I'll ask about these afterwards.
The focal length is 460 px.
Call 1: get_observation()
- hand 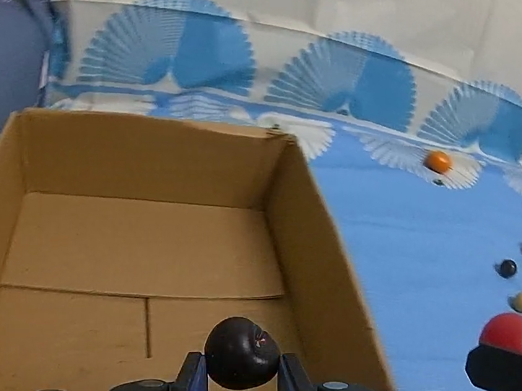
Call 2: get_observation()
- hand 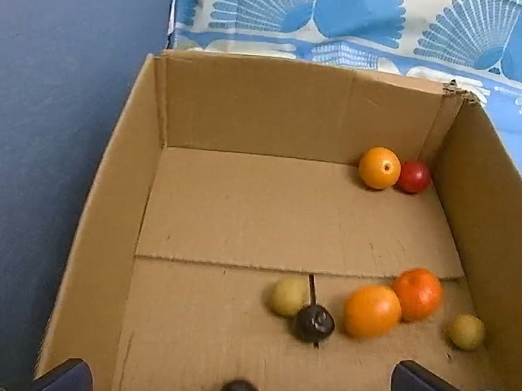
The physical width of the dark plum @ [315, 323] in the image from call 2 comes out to 28 mm.
